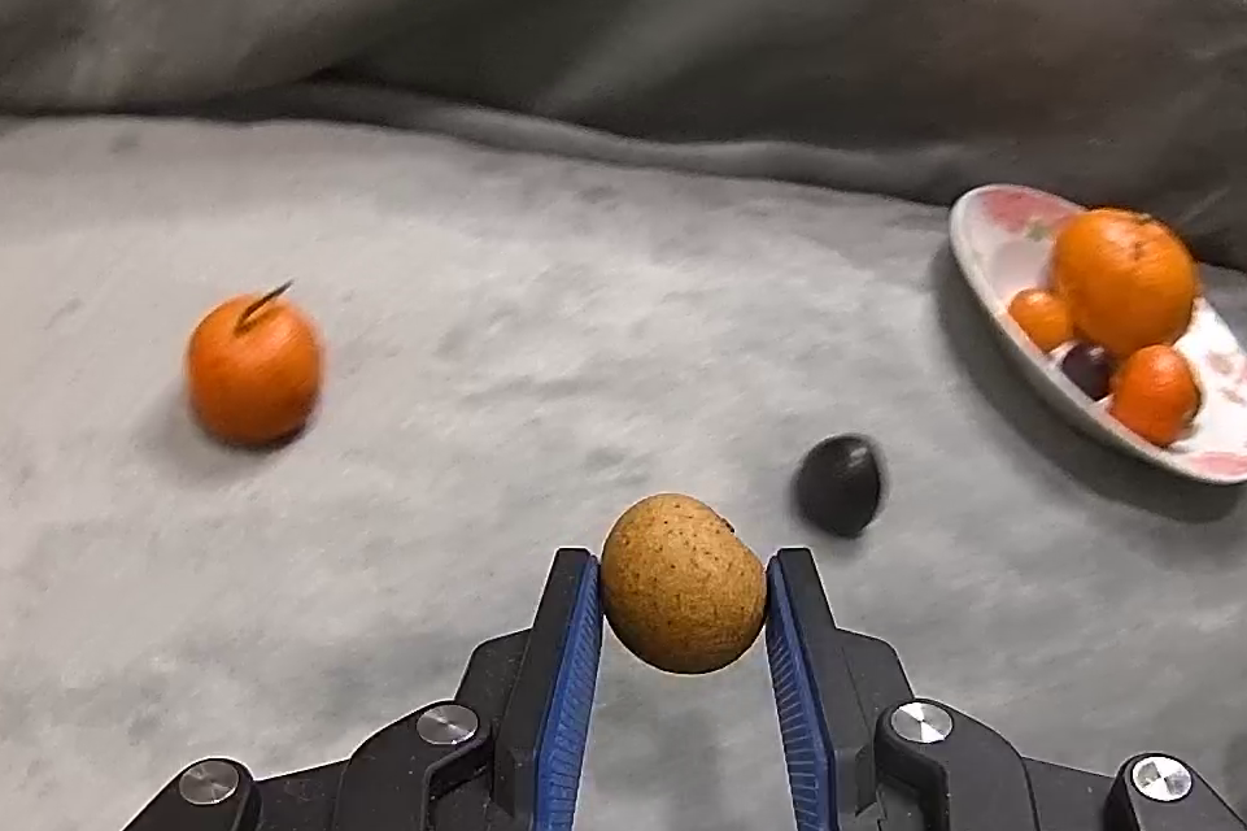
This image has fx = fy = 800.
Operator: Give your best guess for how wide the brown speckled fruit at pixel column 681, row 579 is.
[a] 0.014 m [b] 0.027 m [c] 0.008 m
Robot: b
